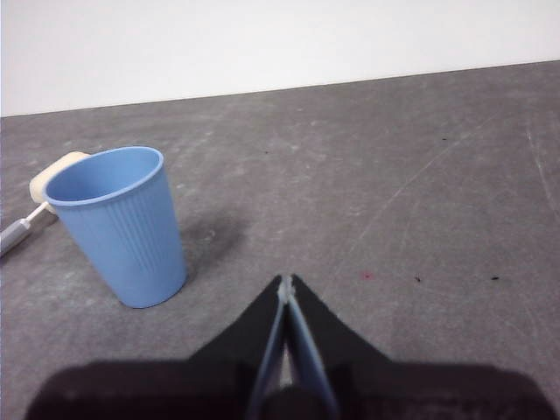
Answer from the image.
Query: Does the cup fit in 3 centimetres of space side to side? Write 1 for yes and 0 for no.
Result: 0
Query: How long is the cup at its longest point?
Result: I make the cup about 12.4 centimetres.
